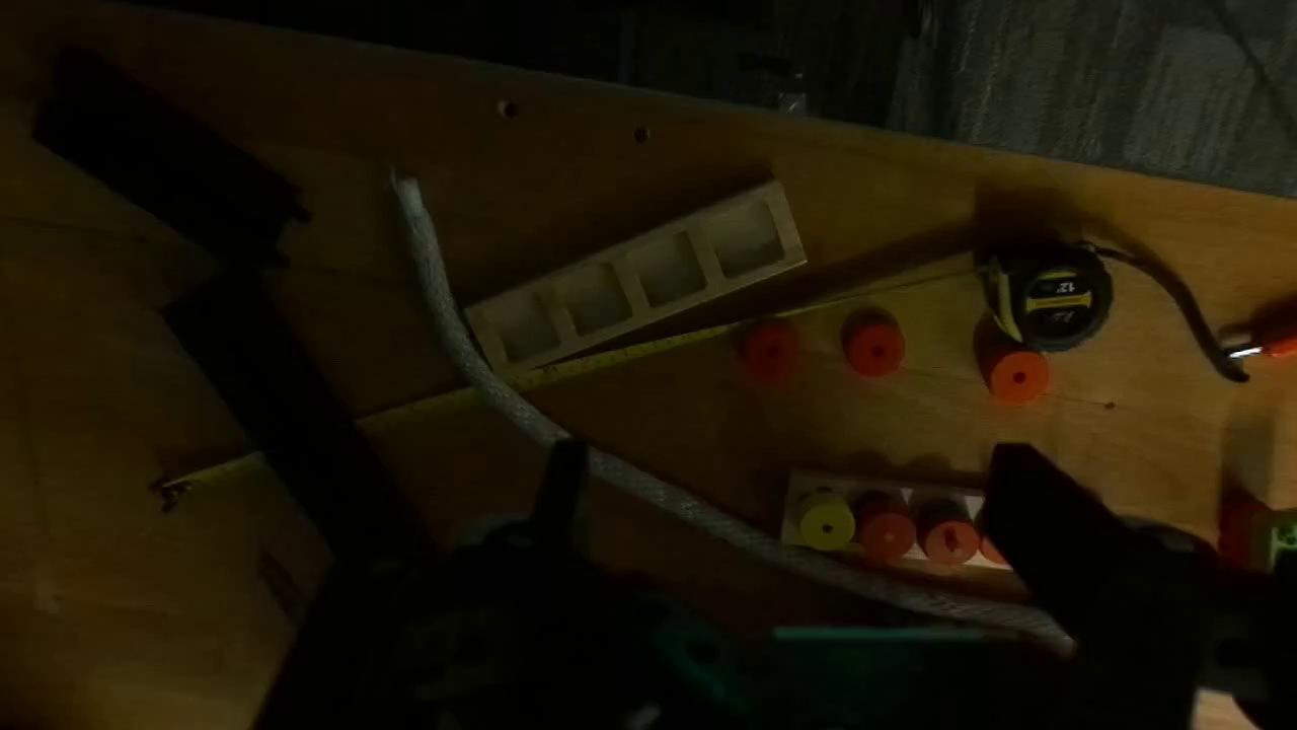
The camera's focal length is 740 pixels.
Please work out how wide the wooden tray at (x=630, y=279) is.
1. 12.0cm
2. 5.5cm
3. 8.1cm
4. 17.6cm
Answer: 2. 5.5cm
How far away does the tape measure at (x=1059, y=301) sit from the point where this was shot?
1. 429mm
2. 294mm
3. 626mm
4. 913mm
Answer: 1. 429mm
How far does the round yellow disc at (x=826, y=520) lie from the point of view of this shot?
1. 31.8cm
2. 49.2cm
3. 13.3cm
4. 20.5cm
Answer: 2. 49.2cm
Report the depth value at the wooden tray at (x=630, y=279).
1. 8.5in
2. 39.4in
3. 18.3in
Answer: 3. 18.3in
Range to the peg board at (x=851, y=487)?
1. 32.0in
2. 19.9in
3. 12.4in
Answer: 2. 19.9in
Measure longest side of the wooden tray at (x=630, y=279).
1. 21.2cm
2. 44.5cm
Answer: 1. 21.2cm
